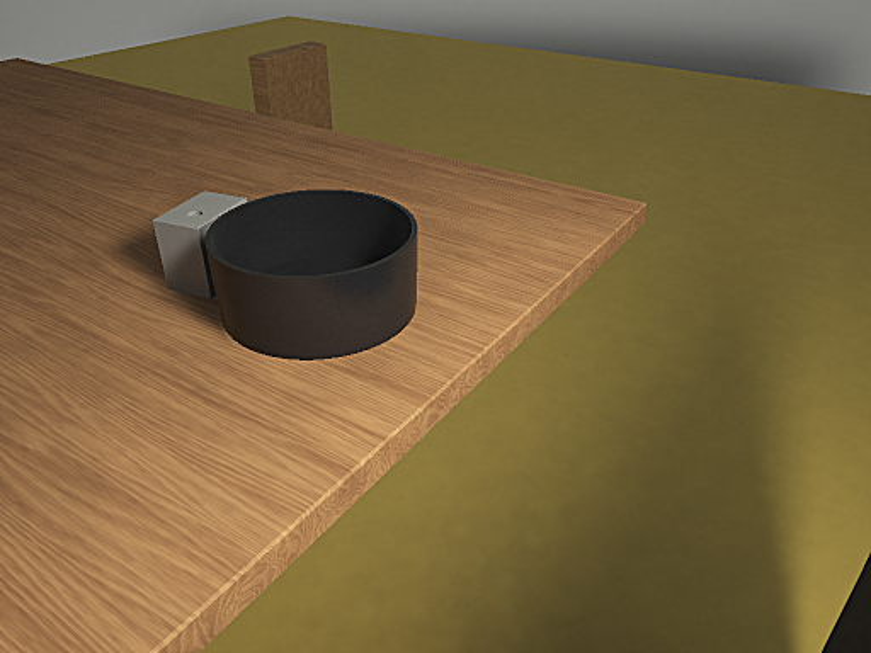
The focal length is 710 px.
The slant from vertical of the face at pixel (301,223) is 1 deg.
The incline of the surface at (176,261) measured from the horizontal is 90 deg.
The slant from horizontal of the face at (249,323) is 88 deg.
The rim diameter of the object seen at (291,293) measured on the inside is 16.7 centimetres.
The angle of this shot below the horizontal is 33 deg.
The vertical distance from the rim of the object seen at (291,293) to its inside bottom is 6.8 centimetres.
